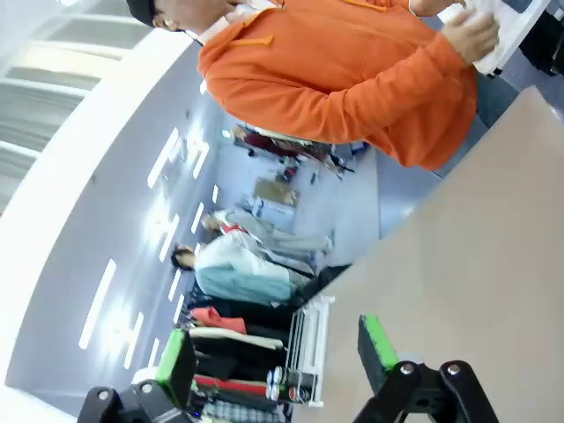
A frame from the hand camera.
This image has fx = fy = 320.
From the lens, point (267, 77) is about 0.523 m away.
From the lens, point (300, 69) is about 0.508 m away.
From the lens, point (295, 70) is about 0.510 m away.
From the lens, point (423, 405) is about 0.084 m away.
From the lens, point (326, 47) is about 0.495 m away.
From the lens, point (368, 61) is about 0.488 m away.
